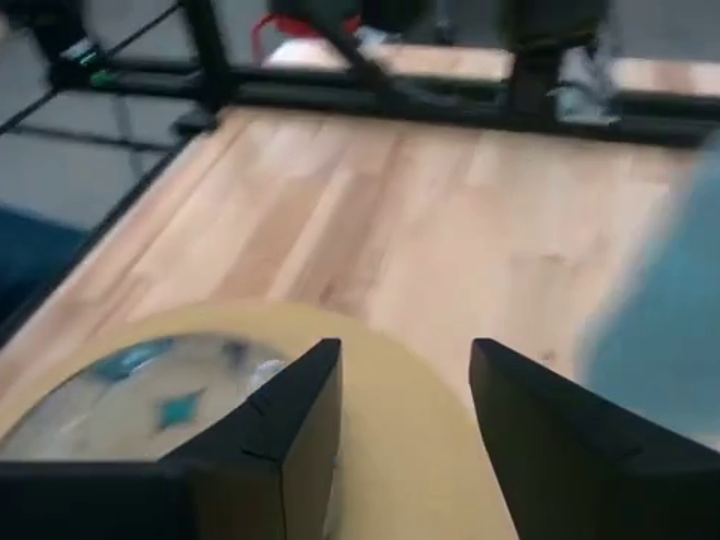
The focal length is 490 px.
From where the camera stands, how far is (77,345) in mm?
374

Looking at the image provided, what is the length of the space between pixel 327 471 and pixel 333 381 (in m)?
0.016

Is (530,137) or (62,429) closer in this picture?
(62,429)

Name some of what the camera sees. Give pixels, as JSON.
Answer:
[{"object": "cloth", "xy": [717, 270]}]

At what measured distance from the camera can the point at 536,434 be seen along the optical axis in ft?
0.246

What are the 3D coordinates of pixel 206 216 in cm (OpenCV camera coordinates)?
(-14.8, -5.1, 46.6)

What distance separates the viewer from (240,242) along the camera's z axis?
439 millimetres

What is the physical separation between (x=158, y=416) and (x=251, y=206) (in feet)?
0.735

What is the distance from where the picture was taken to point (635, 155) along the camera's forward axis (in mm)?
474

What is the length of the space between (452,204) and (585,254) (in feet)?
0.400

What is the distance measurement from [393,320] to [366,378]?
0.176 ft

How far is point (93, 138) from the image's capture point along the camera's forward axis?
209.7 cm

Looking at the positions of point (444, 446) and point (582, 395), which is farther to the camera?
point (444, 446)

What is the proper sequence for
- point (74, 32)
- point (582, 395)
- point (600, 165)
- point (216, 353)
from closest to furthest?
1. point (582, 395)
2. point (216, 353)
3. point (600, 165)
4. point (74, 32)

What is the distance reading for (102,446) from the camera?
300mm

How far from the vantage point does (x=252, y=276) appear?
409mm

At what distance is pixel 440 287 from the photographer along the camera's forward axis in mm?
383

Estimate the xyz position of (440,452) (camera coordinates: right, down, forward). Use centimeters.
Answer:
(4.9, 11.1, 29.4)
